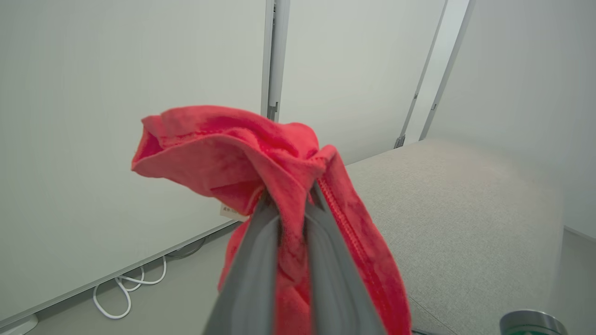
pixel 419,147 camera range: 94.2 centimeters
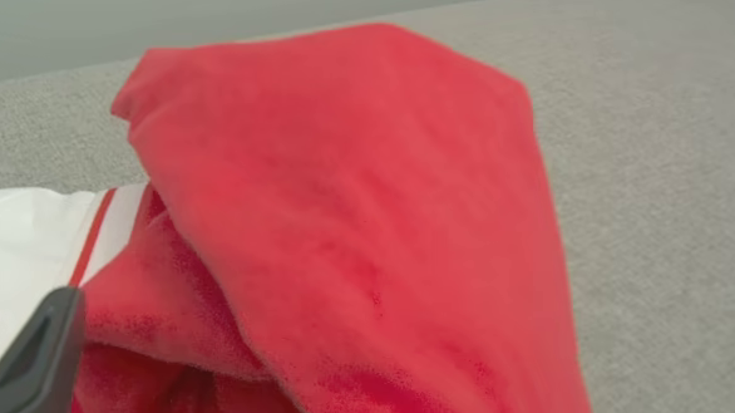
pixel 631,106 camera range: 40.4 centimeters
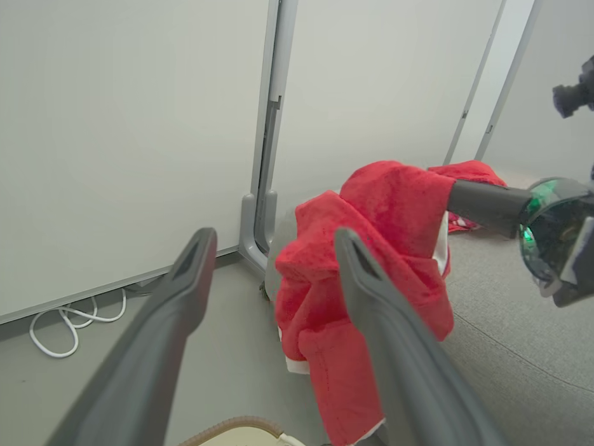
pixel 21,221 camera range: 52.7 centimeters
